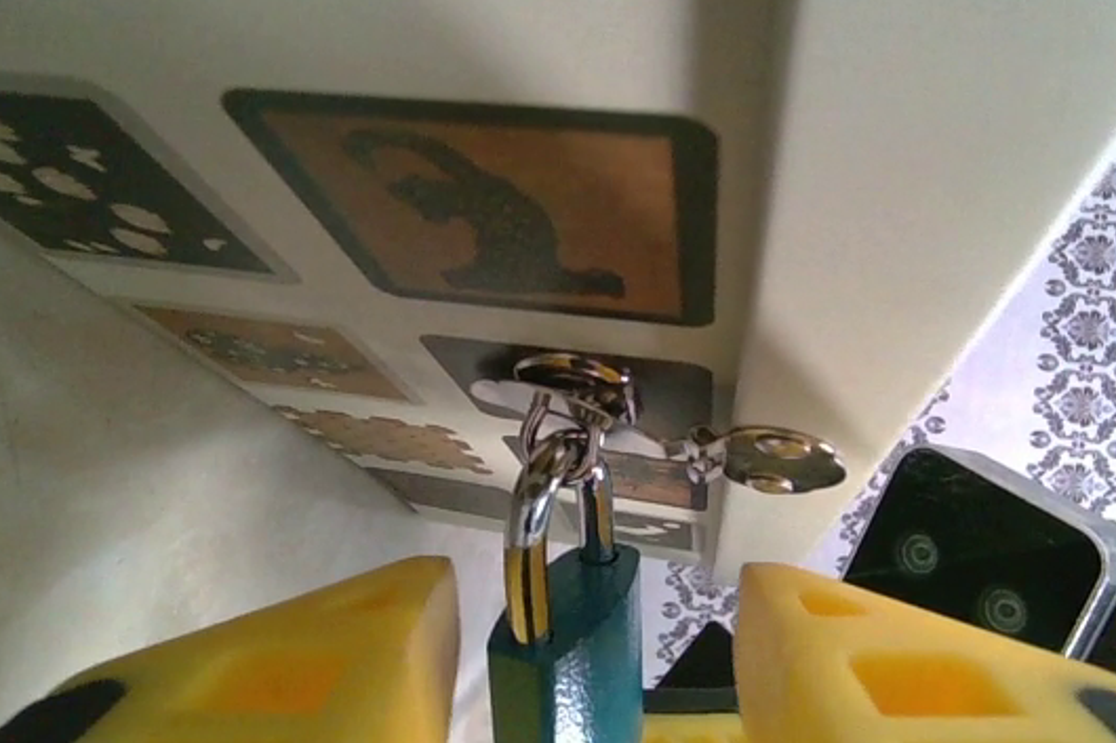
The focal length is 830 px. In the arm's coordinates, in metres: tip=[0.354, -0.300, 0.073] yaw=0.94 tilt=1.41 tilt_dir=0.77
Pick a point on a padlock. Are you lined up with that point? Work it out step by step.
Padlock: pixel (565, 649)
Where the gripper would land if lowered straight down: (597, 601)
Gap right in the picture ≈ -0.009 m
Gap up in the picture ≈ 0.004 m
Picture right, in the arm's axes = (cos(yaw), sin(yaw)) = (cos(0.94), sin(0.94)) = (0.590, 0.808)
Picture up, in the arm's axes = (-sin(yaw), cos(yaw)) = (-0.808, 0.590)
Move = gap right * picture right + gap up * picture up = -0.009 * (0.590, 0.808) + 0.004 * (-0.808, 0.590) = (-0.009, -0.005) m
New position = tip + move = (0.354, -0.300) + (-0.009, -0.005) = (0.345, -0.305) m
Distance to move = sqrt((-0.009)^2 + (-0.005)^2) = 0.010 m
Lined up (within 0.02 m)? 0.010 < 0.02, so yes
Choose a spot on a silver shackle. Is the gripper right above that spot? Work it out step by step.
Silver shackle: pixel (565, 455)
Where the gripper would land if lowered straight down: (597, 601)
Gap right in the picture ≈ 0.003 m
Gap up in the picture ≈ 0.020 m
Picture right, in the arm's axes = (cos(yaw), sin(yaw)) = (cos(0.94), sin(0.94)) = (0.590, 0.808)
Picture up, in the arm's axes = (-sin(yaw), cos(yaw)) = (-0.808, 0.590)
Move = gap right * picture right + gap up * picture up = 0.003 * (0.590, 0.808) + 0.020 * (-0.808, 0.590) = (-0.014, 0.014) m
New position = tip + move = (0.354, -0.300) + (-0.014, 0.014) = (0.340, -0.286) m
Distance to move = sqrt((-0.014)^2 + 0.014^2) = 0.01980 m
Lined up (within 0.02 m)? 0.01980 < 0.02, so yes
